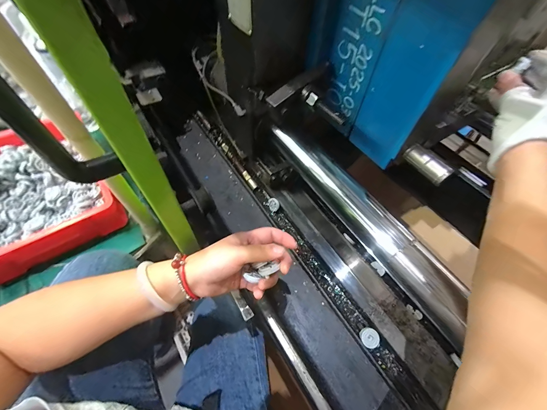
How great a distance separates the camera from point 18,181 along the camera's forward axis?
1.765ft

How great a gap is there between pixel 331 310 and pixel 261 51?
1.442ft

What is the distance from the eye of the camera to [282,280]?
0.47 metres

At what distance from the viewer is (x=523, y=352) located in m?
0.20

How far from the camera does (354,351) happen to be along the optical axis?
414mm

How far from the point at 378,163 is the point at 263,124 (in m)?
0.22

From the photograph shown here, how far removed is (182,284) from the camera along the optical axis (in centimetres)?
28.3

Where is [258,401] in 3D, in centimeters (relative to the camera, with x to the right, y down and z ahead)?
(-2.6, 34.5, 43.7)

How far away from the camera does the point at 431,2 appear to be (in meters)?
0.27

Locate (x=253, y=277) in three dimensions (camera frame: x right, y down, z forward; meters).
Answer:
(-0.025, 0.088, 0.300)

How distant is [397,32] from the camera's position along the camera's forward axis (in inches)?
12.08

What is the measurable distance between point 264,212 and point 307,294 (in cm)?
19.6

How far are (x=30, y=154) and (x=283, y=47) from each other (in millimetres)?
600

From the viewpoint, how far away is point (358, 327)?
1.411ft

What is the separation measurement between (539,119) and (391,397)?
41.3 cm

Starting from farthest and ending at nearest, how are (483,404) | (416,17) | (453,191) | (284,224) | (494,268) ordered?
(453,191), (284,224), (416,17), (494,268), (483,404)

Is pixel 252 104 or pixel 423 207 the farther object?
pixel 423 207

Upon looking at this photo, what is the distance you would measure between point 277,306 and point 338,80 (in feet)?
1.33

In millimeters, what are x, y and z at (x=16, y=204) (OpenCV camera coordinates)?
(-552, -2, 535)

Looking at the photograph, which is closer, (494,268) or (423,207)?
(494,268)

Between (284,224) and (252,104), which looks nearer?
(252,104)

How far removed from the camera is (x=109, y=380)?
0.34 m

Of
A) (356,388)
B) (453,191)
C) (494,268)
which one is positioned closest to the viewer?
(494,268)
